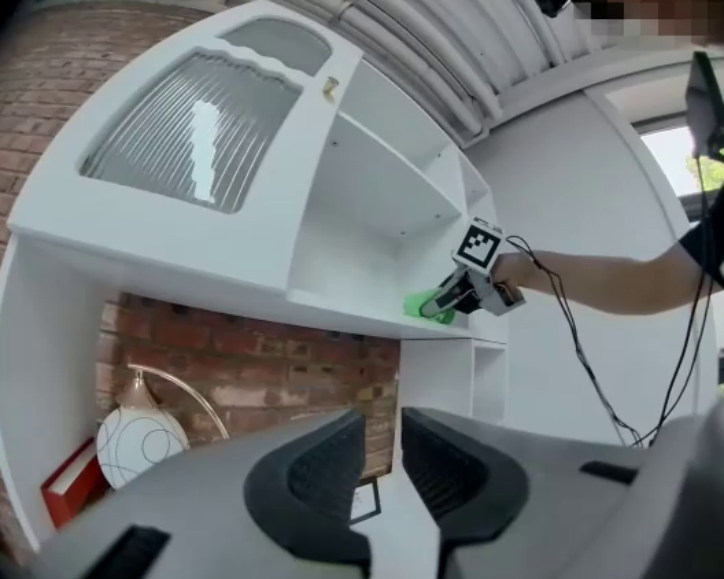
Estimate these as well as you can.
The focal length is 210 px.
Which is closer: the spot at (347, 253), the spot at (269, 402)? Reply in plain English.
From the camera's viewpoint, the closer of the spot at (347, 253) and the spot at (269, 402) is the spot at (269, 402).
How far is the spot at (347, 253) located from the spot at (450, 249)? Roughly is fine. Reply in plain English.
A string stretched from the spot at (347, 253) to the spot at (450, 249) would measure 28 cm.
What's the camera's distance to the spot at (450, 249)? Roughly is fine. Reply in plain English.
The camera depth at the spot at (450, 249) is 52 cm.
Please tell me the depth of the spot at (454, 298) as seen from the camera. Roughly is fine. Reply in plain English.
The camera depth at the spot at (454, 298) is 33 cm.
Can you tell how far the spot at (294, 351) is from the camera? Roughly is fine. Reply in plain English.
The camera's distance to the spot at (294, 351) comes out to 50 cm.
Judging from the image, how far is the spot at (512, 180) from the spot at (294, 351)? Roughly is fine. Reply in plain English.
In the real scene, the spot at (512, 180) and the spot at (294, 351) are separated by 147 cm, point to point.
